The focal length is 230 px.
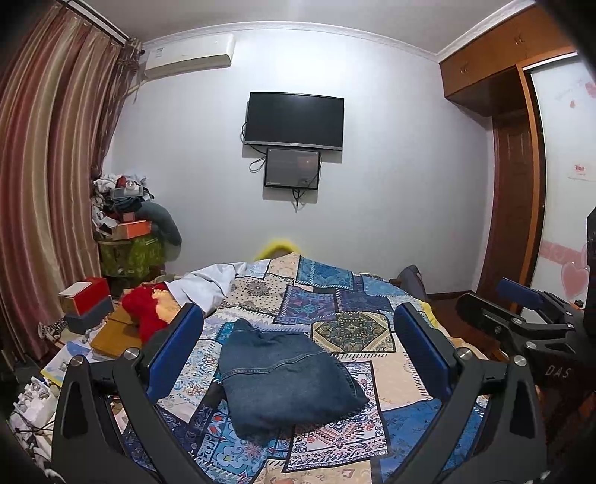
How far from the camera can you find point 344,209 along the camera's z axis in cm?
179.8

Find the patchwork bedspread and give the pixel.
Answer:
(346, 294)

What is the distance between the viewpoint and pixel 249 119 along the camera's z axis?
5.102 ft

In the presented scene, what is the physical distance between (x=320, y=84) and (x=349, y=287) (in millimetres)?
1596

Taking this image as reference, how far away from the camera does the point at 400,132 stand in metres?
1.68

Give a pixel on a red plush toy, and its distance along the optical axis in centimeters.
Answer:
(145,309), 57.6 centimeters

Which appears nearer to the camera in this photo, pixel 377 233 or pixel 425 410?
pixel 425 410

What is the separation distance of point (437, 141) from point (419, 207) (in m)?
0.67

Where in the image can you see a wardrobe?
(522, 168)

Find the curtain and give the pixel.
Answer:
[45, 186]

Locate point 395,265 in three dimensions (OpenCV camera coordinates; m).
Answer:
(0.875, 0.231, 1.925)

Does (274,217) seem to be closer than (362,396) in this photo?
No

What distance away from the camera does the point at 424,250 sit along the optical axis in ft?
6.26

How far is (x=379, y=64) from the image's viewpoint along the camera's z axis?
1.53 meters

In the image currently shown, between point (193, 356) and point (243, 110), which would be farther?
point (243, 110)

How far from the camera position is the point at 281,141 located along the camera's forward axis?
5.266 ft

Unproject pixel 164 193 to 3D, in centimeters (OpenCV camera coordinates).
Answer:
(-113.7, -39.7, 167.3)

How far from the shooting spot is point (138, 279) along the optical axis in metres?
1.35

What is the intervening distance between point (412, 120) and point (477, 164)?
35.94 inches

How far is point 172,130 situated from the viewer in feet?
5.16

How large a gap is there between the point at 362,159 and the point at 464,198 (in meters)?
1.17

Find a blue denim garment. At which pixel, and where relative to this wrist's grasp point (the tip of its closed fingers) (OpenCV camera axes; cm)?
[285, 380], offset (-2.6, 24.6, 26.5)
